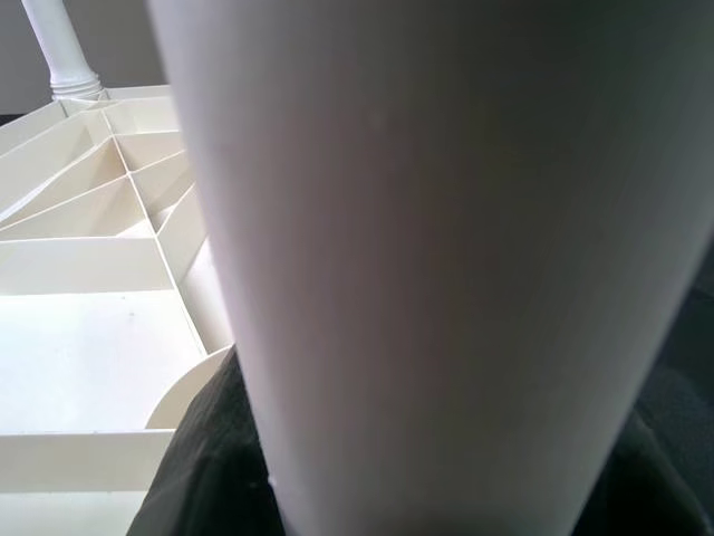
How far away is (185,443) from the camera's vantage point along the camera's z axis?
6.2 cm

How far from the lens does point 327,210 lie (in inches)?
1.77

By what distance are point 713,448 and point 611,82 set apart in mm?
55

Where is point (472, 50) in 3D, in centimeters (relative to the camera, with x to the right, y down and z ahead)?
(1.0, -1.8, 3.7)

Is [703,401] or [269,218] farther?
[703,401]

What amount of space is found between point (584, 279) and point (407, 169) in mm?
22

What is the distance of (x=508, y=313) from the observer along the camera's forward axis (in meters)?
0.05

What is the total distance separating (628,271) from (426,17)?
0.03 metres

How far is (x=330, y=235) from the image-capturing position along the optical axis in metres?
0.05

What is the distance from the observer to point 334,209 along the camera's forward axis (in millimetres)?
45

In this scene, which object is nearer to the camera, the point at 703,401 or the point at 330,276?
the point at 330,276

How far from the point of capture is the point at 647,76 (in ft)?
0.13

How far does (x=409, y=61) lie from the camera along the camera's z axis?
38mm

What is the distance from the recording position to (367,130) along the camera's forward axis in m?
0.04

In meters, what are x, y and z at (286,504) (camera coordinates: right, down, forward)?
(-0.010, 0.034, 0.064)

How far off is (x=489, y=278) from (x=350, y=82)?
23 mm

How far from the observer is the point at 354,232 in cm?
4.5

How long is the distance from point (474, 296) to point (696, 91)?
27 millimetres

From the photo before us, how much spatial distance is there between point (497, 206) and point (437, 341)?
16mm

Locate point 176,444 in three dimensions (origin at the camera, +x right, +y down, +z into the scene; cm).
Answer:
(-2.5, 2.6, 6.3)
